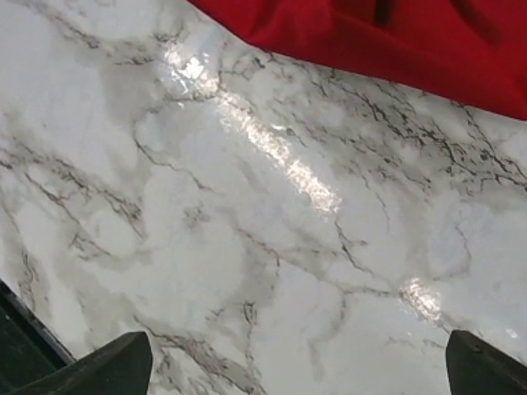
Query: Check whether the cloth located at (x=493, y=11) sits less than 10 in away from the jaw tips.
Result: yes
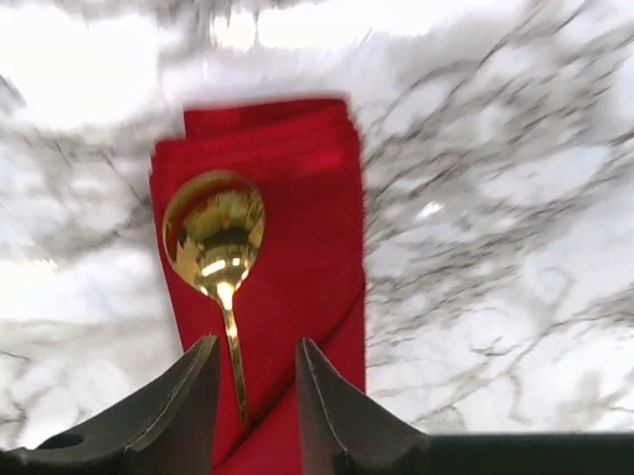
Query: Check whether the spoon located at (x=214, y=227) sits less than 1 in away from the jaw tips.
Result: no
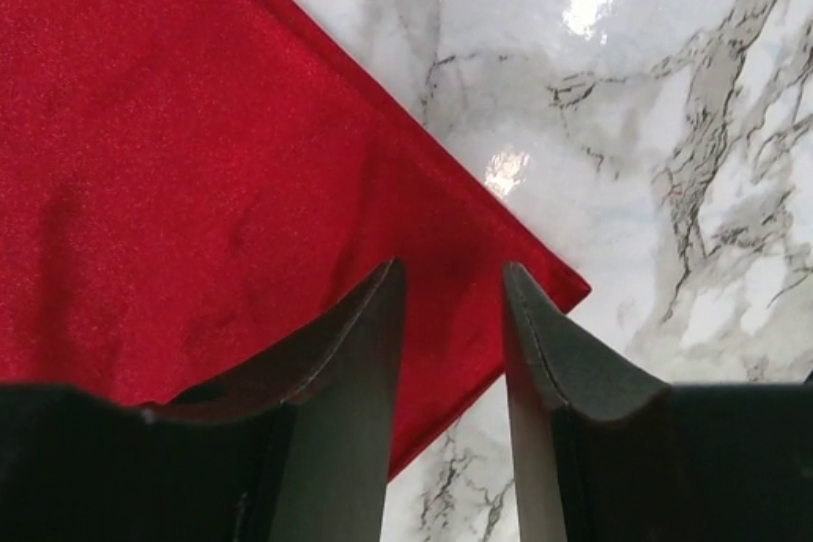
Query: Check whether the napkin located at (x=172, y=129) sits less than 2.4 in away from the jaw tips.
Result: no
